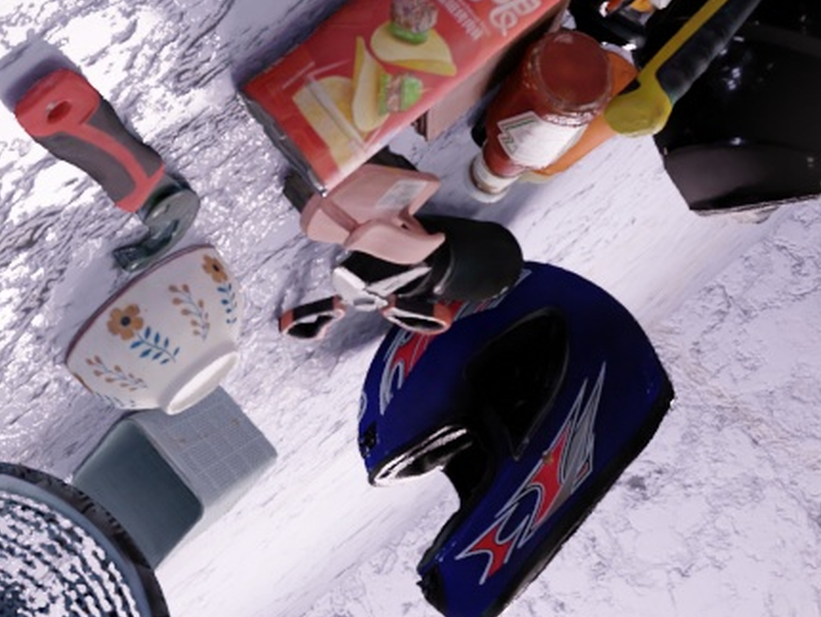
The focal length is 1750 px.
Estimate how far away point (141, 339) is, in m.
1.01
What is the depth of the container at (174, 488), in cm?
125.8
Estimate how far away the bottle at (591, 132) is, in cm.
131.5
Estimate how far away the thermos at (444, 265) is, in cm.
135.9
